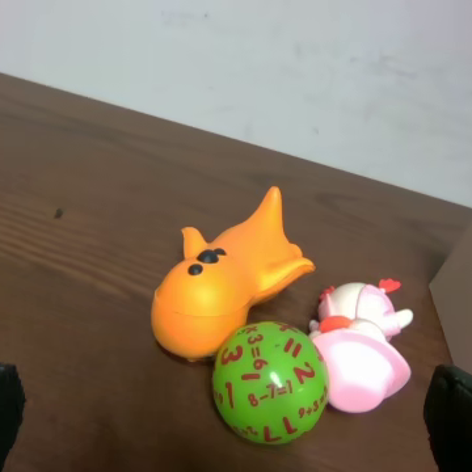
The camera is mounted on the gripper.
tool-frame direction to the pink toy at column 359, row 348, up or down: down
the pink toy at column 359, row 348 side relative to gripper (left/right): right
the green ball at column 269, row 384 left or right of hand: right
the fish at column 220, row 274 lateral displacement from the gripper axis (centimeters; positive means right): +0.3
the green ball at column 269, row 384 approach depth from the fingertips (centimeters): 8.8
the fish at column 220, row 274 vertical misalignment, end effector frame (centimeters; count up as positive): -6.0
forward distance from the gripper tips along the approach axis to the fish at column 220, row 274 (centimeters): 14.9
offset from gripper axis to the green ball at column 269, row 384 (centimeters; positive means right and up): [+2.7, -8.8]
